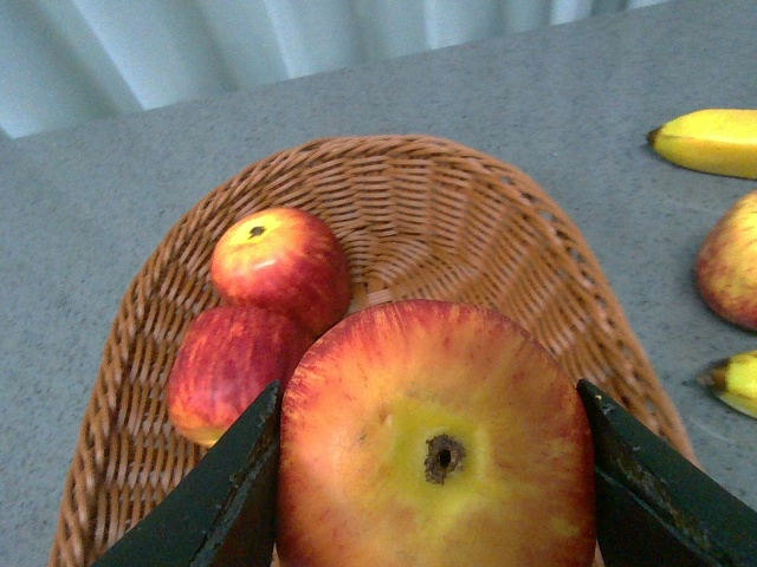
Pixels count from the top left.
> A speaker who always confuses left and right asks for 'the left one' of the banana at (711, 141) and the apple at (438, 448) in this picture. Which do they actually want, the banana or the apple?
the banana
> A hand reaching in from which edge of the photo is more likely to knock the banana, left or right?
right
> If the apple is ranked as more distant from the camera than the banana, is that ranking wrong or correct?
wrong
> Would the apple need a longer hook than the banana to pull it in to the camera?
no
